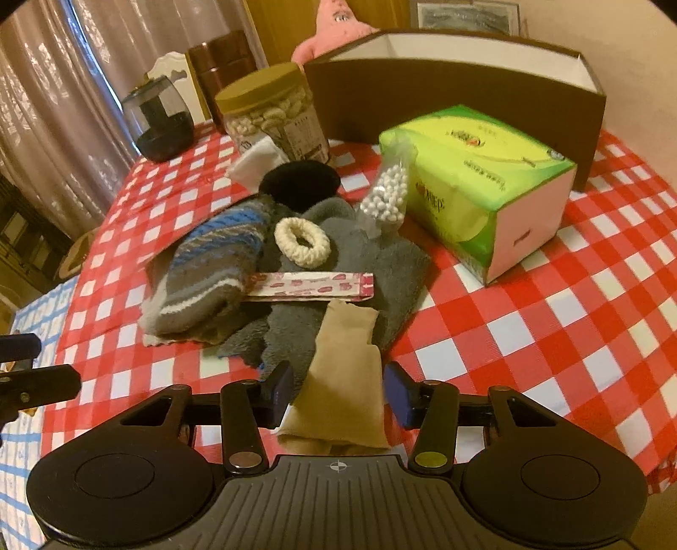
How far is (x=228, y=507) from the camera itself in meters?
0.043

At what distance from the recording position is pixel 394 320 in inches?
8.17

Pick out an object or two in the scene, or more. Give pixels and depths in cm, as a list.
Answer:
- tan stocking [343,381]: 17.3 cm

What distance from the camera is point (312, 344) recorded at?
7.59 inches

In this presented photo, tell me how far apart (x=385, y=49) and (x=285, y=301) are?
0.498 metres

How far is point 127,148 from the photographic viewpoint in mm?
1280

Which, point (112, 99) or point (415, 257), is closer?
point (415, 257)

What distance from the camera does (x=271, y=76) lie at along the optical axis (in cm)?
24.9

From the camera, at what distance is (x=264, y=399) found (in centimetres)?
9.3

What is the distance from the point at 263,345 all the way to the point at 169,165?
1.624ft

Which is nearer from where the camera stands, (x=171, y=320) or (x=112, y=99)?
(x=171, y=320)

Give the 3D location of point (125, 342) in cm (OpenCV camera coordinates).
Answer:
(-21.6, 5.1, 26.8)

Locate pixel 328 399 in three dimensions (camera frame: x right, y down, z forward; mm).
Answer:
(-4, 58, 165)

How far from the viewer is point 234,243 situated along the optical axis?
0.217 metres

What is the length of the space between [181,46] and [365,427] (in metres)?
1.638

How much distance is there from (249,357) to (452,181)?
16.8cm

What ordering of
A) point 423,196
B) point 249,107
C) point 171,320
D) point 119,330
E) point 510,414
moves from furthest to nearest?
point 119,330 > point 249,107 > point 423,196 > point 171,320 > point 510,414

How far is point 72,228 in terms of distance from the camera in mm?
1532
